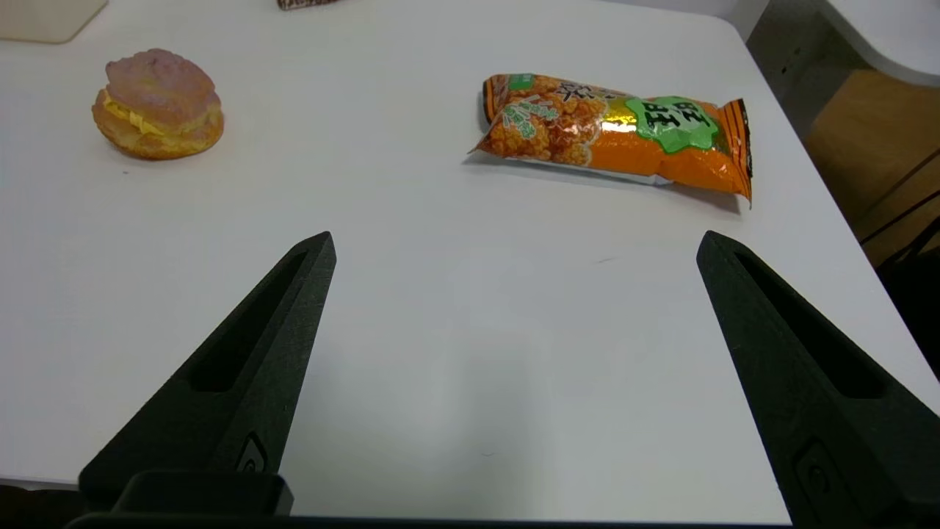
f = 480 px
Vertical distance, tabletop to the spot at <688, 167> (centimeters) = 3.0
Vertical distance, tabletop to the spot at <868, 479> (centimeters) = 18.2
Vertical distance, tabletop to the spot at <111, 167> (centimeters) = 0.0
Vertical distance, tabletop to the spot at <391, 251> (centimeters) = 0.0
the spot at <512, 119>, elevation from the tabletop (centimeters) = 3.9
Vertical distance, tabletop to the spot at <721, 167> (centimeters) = 3.4
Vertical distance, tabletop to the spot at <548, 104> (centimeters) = 4.5
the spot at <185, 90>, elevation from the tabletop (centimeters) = 4.4
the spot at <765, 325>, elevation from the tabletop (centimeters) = 17.3
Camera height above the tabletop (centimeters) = 24.5
